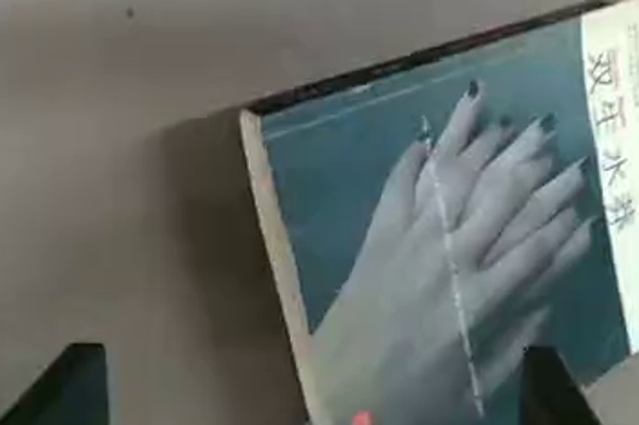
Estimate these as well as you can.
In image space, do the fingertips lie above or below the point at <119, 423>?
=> Above.
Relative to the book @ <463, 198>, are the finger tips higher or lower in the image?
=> Lower.
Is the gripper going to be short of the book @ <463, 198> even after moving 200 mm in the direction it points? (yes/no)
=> no
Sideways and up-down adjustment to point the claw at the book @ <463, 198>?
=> 48 mm right and 9 mm up.
